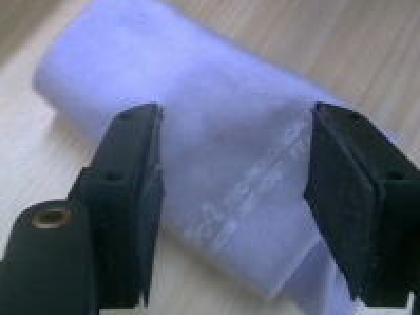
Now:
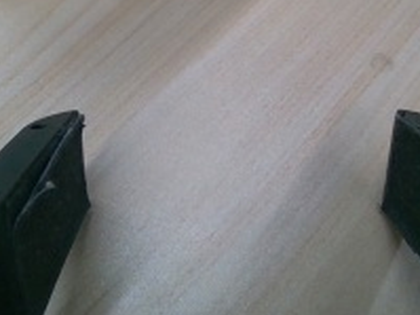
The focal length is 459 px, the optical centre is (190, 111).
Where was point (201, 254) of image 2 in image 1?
out of view
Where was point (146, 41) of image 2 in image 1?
out of view
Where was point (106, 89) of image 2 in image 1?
out of view
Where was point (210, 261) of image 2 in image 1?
out of view
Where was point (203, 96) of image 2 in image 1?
out of view
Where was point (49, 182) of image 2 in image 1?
on the gripper
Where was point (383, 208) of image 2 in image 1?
on the gripper
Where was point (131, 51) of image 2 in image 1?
out of view
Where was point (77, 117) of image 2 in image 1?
on the gripper
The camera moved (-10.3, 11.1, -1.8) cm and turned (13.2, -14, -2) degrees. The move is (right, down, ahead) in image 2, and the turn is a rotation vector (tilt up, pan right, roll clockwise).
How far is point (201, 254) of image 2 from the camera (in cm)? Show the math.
Same point in image 1: out of view, so can't triangulate
Depth ≈ 10.0 cm
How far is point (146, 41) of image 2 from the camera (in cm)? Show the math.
Same point in image 1: out of view, so can't triangulate
Depth ≈ 13.0 cm
